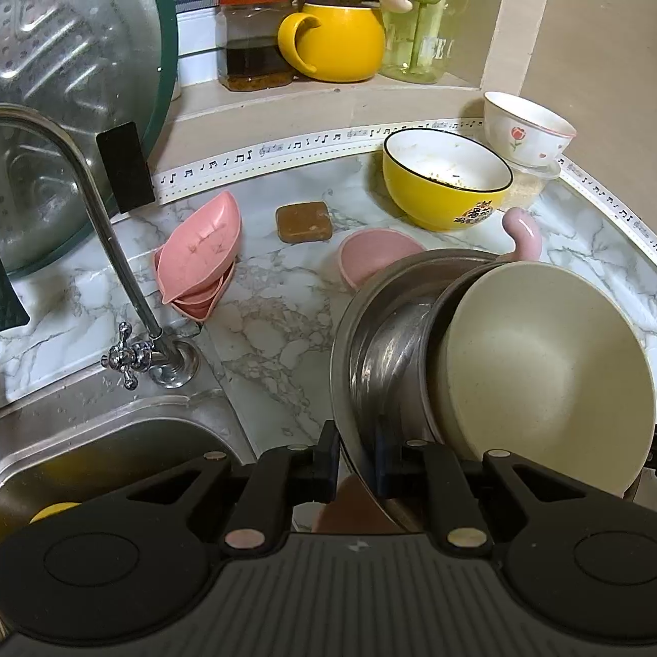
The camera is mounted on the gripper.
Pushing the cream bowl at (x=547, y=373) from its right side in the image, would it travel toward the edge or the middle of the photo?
the middle

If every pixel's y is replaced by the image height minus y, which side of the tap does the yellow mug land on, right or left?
right

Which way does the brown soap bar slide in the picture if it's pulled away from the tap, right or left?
right

